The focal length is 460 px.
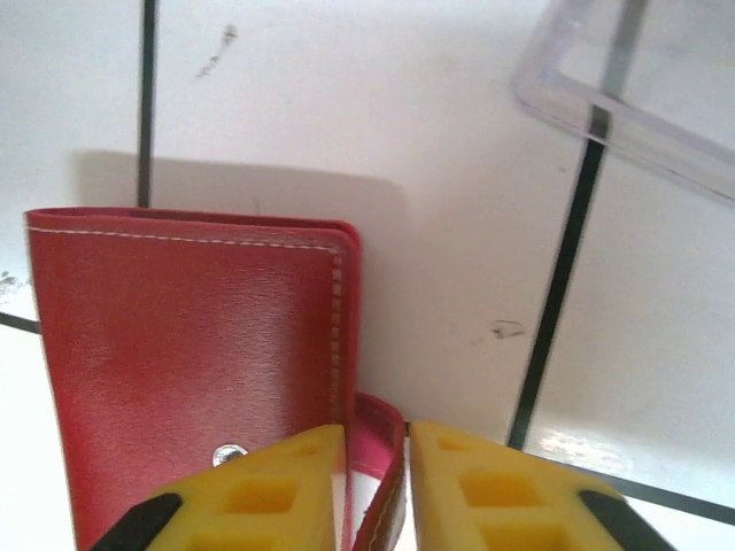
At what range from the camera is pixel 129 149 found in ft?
0.363

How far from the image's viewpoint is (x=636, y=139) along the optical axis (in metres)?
0.085

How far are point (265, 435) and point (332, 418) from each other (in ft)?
0.053

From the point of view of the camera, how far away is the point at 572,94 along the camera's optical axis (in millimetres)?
86

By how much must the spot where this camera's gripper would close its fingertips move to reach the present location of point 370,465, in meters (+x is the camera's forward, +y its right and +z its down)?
(0.017, -0.001, 0.011)

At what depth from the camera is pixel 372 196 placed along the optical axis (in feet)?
0.325

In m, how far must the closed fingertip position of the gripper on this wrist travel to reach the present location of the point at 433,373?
0.022

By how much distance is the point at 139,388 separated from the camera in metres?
0.103

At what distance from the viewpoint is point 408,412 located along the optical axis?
0.108 m

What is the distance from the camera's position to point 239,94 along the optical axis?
0.101 m

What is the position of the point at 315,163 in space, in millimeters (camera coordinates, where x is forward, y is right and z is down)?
(101, -11, -26)

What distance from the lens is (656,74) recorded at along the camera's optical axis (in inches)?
3.22

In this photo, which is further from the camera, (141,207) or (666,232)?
(141,207)

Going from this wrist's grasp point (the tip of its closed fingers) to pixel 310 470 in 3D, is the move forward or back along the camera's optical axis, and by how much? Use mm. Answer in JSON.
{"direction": "back", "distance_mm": 22}

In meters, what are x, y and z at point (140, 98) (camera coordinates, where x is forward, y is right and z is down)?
(0.107, -0.054, -0.043)

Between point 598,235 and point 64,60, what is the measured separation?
0.130 meters

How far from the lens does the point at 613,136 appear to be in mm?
86

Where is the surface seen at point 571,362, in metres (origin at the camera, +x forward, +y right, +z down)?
(0.097, 0.044, 0.018)

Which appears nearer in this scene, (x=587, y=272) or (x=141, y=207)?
(x=587, y=272)

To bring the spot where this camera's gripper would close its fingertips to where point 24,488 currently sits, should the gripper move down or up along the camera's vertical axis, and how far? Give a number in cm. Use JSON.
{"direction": "down", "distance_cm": 3.3}

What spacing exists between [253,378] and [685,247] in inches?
3.57

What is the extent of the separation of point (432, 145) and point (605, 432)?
7.3 centimetres

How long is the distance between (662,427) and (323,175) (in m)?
0.091
